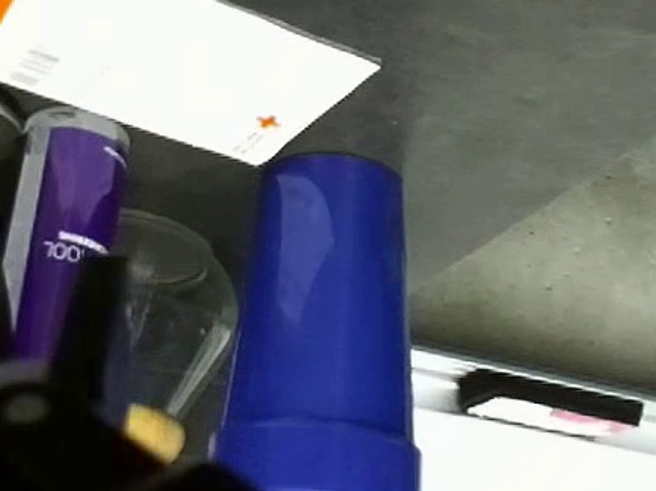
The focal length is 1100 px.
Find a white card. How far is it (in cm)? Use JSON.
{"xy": [172, 45], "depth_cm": 42.0}
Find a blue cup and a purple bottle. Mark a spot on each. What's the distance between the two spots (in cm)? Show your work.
Blue cup: pixel (323, 311), depth: about 44.8 cm
Purple bottle: pixel (71, 222), depth: about 44.7 cm
Difference across the image: about 10.8 cm
Depth difference = 44.8 - 44.7 = 0.1 cm
Total distance = sqrt(difference across the image^2 + depth difference^2) = sqrt(10.8^2 + 0.1^2) = 10.8 cm
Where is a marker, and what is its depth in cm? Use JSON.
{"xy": [548, 396], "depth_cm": 83.0}
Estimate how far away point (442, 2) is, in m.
0.384
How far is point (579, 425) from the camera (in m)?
0.838
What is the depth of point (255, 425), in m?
0.432
